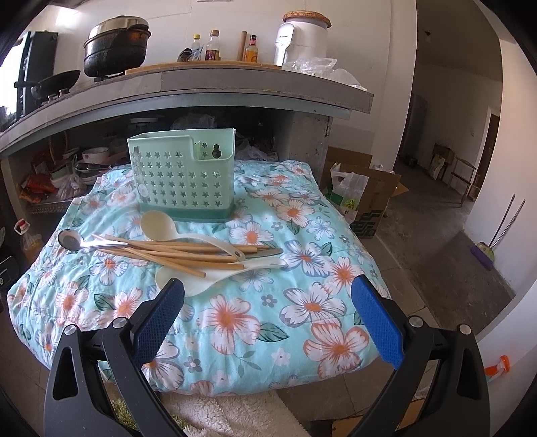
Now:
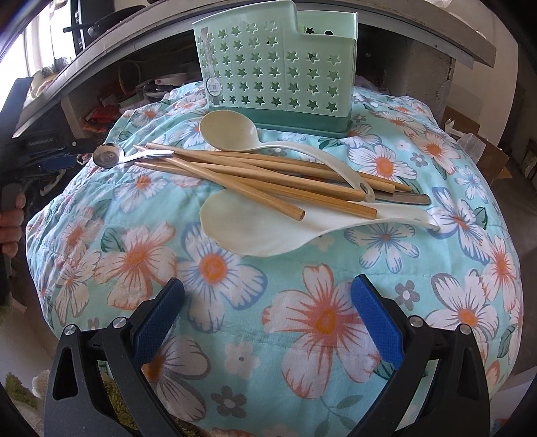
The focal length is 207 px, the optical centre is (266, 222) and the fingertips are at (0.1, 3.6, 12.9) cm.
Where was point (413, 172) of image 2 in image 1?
[272, 235]
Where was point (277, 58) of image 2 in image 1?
[183, 176]
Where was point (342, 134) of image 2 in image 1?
[226, 219]
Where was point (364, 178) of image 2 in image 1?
[238, 248]
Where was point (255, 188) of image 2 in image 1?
[178, 264]
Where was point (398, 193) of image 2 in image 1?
[261, 251]
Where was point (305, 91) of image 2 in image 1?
[201, 196]
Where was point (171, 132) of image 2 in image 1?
[117, 225]
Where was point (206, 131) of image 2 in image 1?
[144, 227]
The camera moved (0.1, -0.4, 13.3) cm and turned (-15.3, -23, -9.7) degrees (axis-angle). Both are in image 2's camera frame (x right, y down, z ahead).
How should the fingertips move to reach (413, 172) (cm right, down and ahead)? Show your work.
In image 1: (272, 235)
Lens distortion: too large to triangulate
Depth by eye ≈ 14.4 cm
Right of the camera ≈ 13.0 cm
Down from the camera ≈ -4.4 cm
From the fingertips = (right, down, depth) − fingertips = (13.0, -4.4, 14.4) − (0.1, 3.6, 12.9) = (12.9, -8.0, 1.5) cm
Would closing now pinch that exact spot? no
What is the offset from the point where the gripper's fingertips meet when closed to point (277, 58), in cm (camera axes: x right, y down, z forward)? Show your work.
In image 1: (183, 176)
Lens distortion: too large to triangulate
Depth by eye ≈ 14.8 cm
Right of the camera ≈ 1.0 cm
Down from the camera ≈ -15.2 cm
From the fingertips = (right, down, depth) − fingertips = (1.0, -15.2, 14.8) − (0.1, 3.6, 12.9) = (0.9, -18.8, 1.9) cm
Would closing now pinch that exact spot? no
